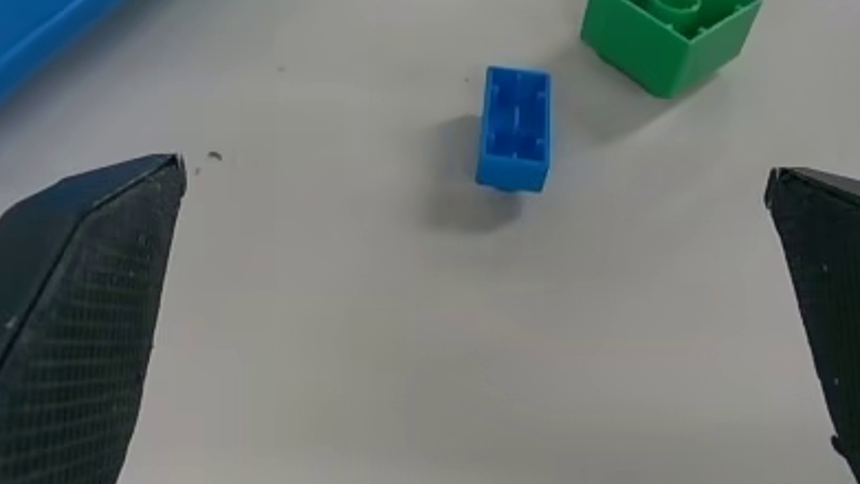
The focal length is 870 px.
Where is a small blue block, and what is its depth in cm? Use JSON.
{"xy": [515, 130], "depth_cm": 19.3}
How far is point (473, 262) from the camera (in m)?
0.18
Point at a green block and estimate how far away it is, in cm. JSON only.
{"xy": [667, 20], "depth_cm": 21.4}
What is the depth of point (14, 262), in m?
0.07
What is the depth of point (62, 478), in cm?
6.9
